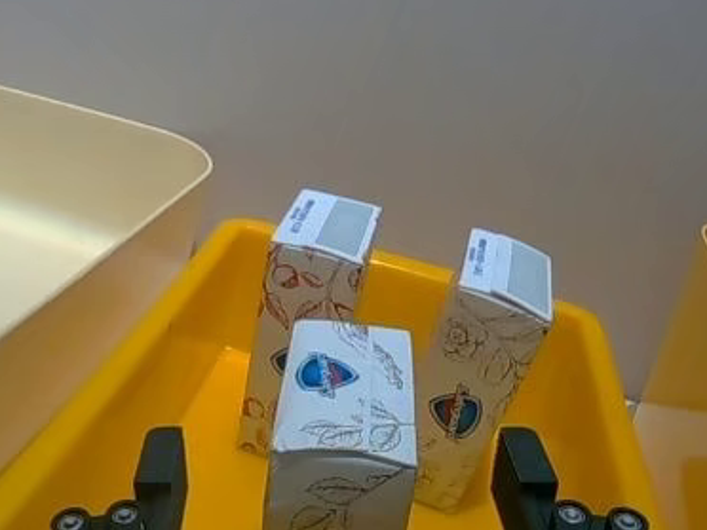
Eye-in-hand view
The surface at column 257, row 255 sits 0.348 m from the camera.
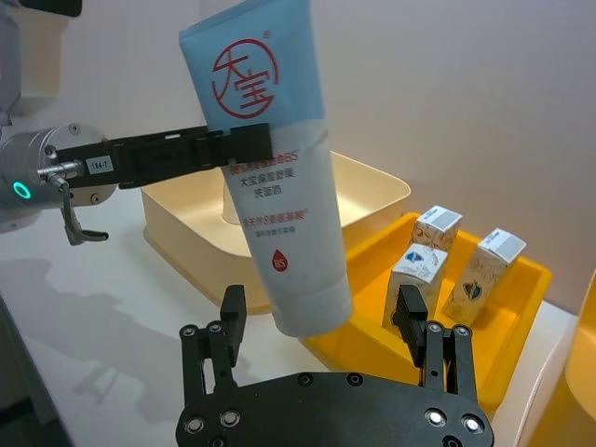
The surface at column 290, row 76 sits 0.174 m from the camera.
